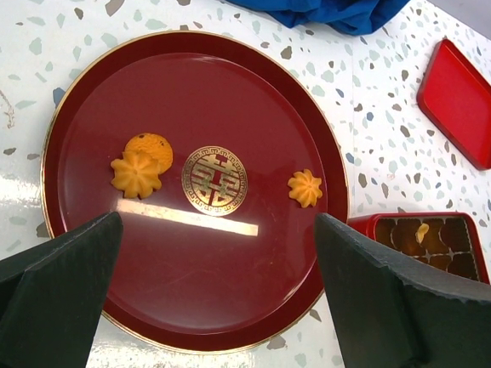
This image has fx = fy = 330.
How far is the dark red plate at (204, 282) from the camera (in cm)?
29.5
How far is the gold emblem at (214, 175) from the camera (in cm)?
33.0
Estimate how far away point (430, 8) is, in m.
0.62
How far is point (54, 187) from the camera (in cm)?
25.8
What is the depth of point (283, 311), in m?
0.32
